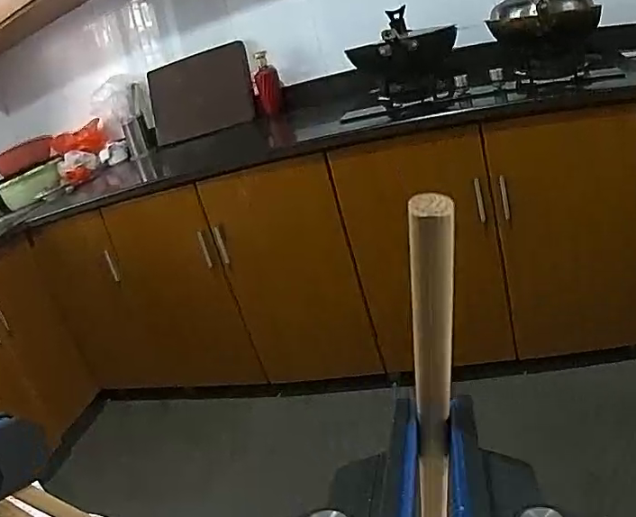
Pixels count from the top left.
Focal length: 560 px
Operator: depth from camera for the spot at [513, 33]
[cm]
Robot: Approximately 129 centimeters
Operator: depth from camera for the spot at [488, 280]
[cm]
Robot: Approximately 136 centimeters
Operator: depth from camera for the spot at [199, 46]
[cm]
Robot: Approximately 192 centimeters
